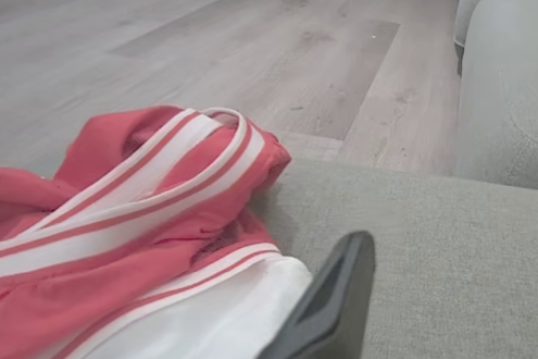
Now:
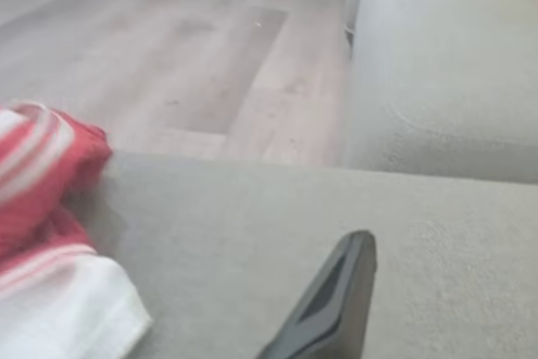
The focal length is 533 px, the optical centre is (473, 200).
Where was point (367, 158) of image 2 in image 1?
[488, 170]
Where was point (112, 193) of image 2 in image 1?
[279, 194]
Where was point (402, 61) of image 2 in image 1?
[523, 76]
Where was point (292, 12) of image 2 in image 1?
[404, 25]
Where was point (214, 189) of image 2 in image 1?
[369, 197]
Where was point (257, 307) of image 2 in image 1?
[421, 315]
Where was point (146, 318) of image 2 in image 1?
hidden
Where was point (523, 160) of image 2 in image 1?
out of view
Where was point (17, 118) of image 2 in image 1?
[215, 123]
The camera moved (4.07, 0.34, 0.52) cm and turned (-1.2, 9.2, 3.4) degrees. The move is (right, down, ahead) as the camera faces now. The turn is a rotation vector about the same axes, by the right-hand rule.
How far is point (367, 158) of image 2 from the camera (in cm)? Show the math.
In image 1: (488, 170)
Lens distortion: small
Corrected for the turn = (488, 170) rotated by (1.2, -9.2, -3.4) degrees = (400, 160)
Parallax in x = 400 - 367 = 33 px
Pixels from centre = 400 - 473 = -73 px
Depth = (focal length * move right - pixels from centre * move ahead) / parallax = (533 * 4.07 - (-73) * 0.52) / 33 = (2169.31 - (-37.96)) / 33 = 2207.27 / 33 = 66.9 cm
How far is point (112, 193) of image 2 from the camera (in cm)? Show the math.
In image 1: (279, 194)
Lens distortion: too large to triangulate
Depth: about 33.2 cm
